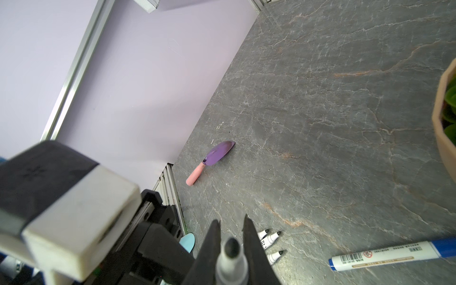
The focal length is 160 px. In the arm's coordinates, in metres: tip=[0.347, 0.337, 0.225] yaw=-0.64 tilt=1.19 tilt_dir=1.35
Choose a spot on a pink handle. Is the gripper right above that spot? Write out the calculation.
Pink handle: at (195, 174)
Going straight down, the gripper lands at: (337, 234)
Gap right in the image ≈ -0.339 m
Gap up in the image ≈ 0.158 m
Image right, in the arm's axes = (cos(yaw), sin(yaw)) = (cos(-0.64), sin(-0.64)) = (0.802, -0.597)
Image up, in the arm's axes = (-sin(yaw), cos(yaw)) = (0.597, 0.802)
Move = gap right * image right + gap up * image up = -0.339 * (0.802, -0.597) + 0.158 * (0.597, 0.802) = (-0.178, 0.329) m
New position = tip + move = (0.347, 0.337) + (-0.178, 0.329) = (0.169, 0.666) m
Length of the move = sqrt((-0.178)^2 + 0.329^2) = 0.374 m
Lined up (within 0.02 m)? 0.374 >= 0.02, so no
